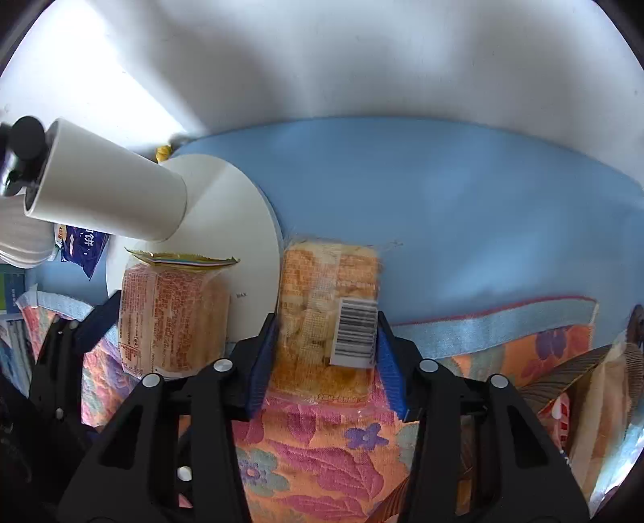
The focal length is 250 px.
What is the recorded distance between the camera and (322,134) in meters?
0.15

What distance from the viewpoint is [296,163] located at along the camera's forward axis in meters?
0.15

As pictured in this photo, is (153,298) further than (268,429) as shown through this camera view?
No

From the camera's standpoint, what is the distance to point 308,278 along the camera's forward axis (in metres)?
0.11

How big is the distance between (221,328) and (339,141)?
13.1cm

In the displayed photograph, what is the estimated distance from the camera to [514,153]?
5.26 inches

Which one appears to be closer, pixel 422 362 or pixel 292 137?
pixel 422 362

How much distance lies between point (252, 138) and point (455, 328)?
0.18m

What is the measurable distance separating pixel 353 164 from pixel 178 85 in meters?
0.12

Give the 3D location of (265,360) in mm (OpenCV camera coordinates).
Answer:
(-23, 41, 91)

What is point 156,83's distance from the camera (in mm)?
89

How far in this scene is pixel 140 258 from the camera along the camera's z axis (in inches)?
4.66

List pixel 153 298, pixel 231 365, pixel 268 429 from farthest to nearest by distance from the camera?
1. pixel 268 429
2. pixel 153 298
3. pixel 231 365

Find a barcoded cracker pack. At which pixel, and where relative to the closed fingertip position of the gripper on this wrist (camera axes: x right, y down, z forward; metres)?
(322, 318), offset (-0.001, -0.010, -0.024)

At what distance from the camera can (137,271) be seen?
0.368 ft

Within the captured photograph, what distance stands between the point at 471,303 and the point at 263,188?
0.478 ft

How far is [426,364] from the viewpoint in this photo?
0.08m

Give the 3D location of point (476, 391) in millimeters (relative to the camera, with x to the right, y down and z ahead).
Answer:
(54, 46, 65)
